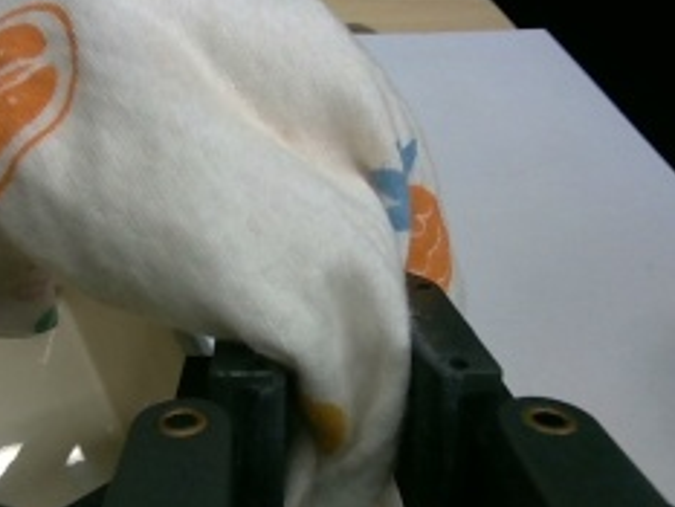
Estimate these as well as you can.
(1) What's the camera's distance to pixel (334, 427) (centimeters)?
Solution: 8.3
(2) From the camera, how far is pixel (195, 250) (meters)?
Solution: 0.072
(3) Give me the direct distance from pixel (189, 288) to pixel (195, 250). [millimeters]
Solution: 4
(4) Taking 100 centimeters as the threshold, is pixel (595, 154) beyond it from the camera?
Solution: No.
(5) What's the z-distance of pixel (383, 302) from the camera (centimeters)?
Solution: 7.9
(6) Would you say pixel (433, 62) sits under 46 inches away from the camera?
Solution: Yes.
